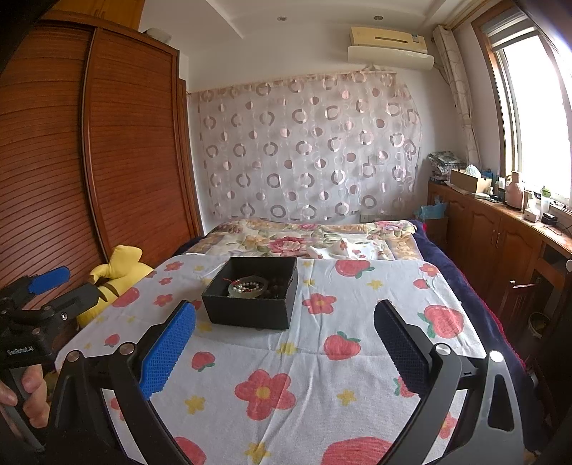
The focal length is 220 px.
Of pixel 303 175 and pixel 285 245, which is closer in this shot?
pixel 285 245

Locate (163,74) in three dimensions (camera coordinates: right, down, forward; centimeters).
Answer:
(-76.5, -105.1, 93.2)

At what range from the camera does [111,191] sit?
0.762 m

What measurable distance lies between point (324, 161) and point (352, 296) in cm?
189.3

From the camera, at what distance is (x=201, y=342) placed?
0.284 meters

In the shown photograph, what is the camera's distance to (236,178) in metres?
2.228

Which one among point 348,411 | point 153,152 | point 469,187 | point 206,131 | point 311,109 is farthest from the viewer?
point 206,131

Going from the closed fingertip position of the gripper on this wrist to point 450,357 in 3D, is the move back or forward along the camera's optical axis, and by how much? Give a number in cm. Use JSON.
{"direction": "back", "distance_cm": 7.6}

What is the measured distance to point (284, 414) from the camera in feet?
0.584

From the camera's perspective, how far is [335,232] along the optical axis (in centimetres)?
136.7

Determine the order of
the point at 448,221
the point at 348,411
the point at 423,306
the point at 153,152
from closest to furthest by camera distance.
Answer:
the point at 348,411 → the point at 423,306 → the point at 153,152 → the point at 448,221

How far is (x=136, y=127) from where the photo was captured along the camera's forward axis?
84.9cm

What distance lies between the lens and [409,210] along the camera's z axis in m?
2.002

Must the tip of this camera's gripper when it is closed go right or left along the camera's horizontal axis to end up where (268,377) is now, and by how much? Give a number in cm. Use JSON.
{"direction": "left", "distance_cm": 2.1}

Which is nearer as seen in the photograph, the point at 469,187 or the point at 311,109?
the point at 469,187

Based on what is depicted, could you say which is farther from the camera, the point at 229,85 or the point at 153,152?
the point at 229,85

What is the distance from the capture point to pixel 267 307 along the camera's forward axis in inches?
11.36

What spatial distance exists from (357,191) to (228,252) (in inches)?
57.68

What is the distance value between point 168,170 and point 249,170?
1.103m

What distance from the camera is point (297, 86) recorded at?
176.9 cm

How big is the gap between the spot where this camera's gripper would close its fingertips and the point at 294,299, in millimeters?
240

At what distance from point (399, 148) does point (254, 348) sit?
2.178m

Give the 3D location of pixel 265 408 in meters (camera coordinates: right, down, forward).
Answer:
(-0.021, 0.180, 0.187)

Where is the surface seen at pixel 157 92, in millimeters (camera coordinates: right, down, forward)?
(-765, -896, 929)

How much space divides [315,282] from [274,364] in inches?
7.75

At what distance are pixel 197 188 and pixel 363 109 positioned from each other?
6.464ft

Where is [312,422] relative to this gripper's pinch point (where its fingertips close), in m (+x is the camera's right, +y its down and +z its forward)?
(0.027, 0.147, 0.036)
